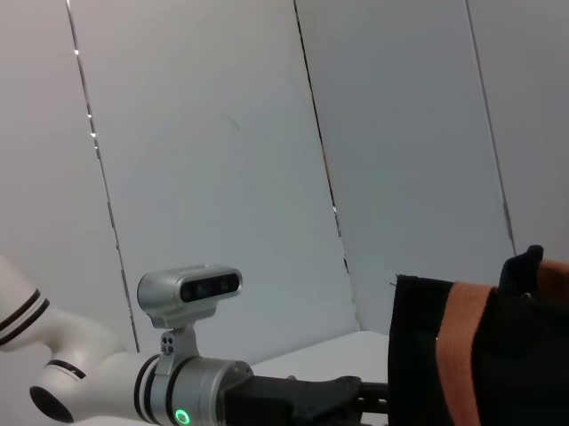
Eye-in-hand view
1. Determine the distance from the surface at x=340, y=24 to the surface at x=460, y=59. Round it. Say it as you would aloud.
Twenty-eight centimetres.
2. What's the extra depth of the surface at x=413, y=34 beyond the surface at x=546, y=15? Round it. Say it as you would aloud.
Eighteen centimetres.
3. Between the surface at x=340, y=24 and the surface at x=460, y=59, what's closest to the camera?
The surface at x=460, y=59.
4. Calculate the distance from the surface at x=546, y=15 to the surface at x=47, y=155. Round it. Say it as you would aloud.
Seventy-three centimetres.
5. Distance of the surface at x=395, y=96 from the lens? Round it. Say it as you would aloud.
Eighty-six centimetres.
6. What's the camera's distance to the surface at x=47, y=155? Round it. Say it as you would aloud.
Eighty-six centimetres.
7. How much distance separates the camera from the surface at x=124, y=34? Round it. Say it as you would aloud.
Ninety-three centimetres.
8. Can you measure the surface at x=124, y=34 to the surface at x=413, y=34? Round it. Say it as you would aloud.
Forty-eight centimetres.
